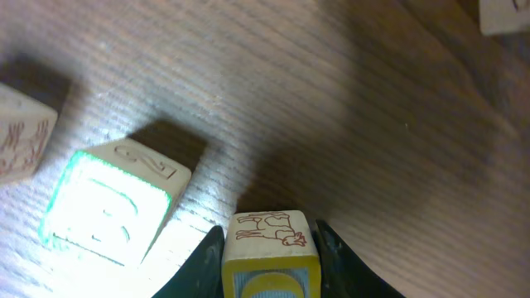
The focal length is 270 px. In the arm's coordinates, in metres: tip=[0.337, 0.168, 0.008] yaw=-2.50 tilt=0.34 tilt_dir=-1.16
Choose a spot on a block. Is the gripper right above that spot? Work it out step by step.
Block: at (271, 261)
Spot straight below the gripper: (261, 246)
Offset right in the image ≈ 0.002 m
Offset up in the image ≈ 0.002 m
Image right, in the arm's axes = (cos(yaw), sin(yaw)) = (cos(-2.50), sin(-2.50)) = (-0.801, -0.598)
Image up, in the arm's axes = (-sin(yaw), cos(yaw)) = (0.598, -0.801)
Move = offset right * image right + offset up * image up = 0.002 * (-0.801, -0.598) + 0.002 * (0.598, -0.801) = (0.000, -0.003) m
New position = tip + move = (0.337, 0.168) + (0.000, -0.003) = (0.337, 0.165) m
Length of the move = sqrt(0.000^2 + (-0.003)^2) = 0.003 m
Lined up (within 0.02 m)? 0.003 < 0.02, so yes
